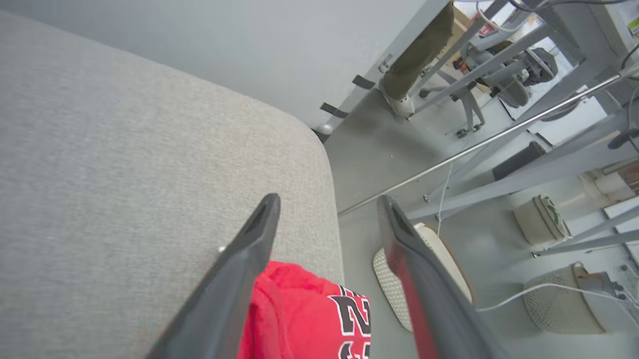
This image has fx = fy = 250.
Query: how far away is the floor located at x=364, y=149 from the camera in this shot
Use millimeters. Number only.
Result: 1147
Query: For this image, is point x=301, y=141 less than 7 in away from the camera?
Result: No.
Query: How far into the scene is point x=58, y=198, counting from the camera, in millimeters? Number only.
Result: 182
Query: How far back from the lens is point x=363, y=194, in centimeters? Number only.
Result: 99.3
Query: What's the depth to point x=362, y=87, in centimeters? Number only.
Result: 52.8
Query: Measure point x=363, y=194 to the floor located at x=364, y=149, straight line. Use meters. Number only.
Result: 0.255
